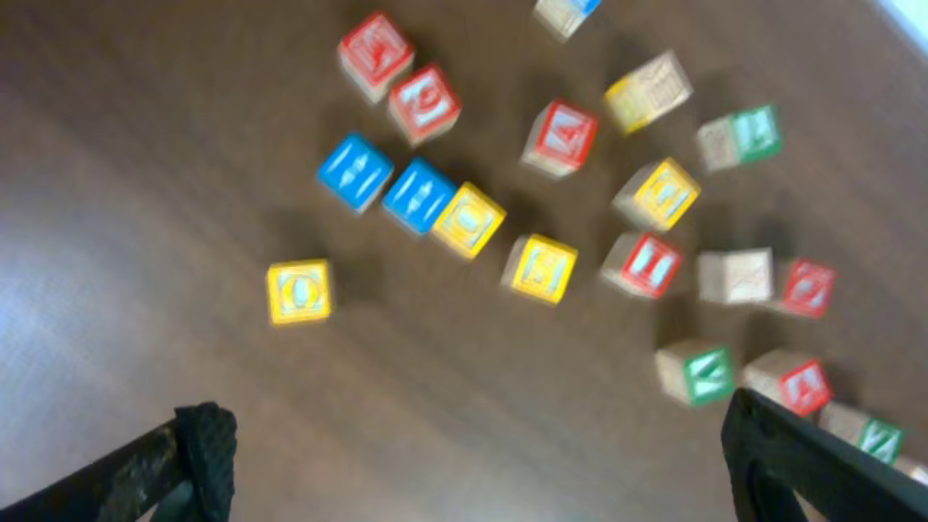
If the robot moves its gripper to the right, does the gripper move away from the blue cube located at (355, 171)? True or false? True.
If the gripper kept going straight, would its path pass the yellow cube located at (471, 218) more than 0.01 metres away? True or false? True.
